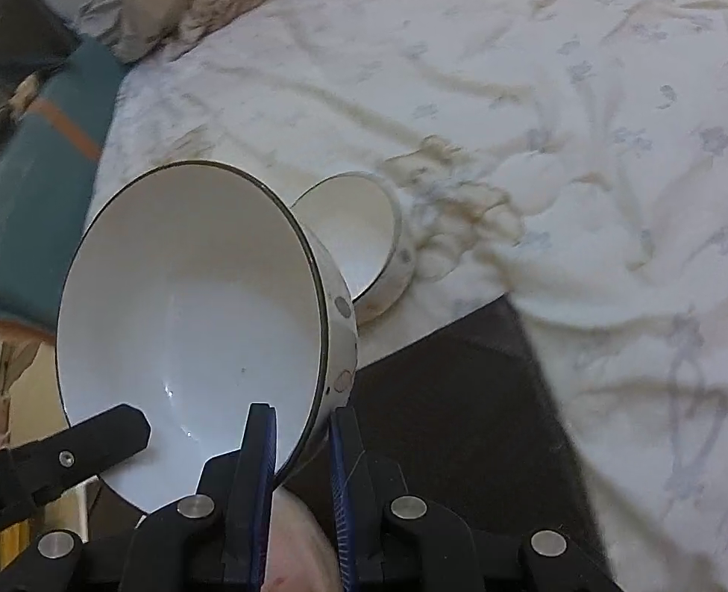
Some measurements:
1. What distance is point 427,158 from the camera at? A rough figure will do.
36 centimeters
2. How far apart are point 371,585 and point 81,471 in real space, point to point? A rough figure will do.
12 centimeters
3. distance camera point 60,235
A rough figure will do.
62 centimeters
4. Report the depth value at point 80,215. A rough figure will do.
69 centimeters
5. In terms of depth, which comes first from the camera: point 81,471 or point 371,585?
Point 371,585
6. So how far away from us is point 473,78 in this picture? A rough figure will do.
36 centimeters
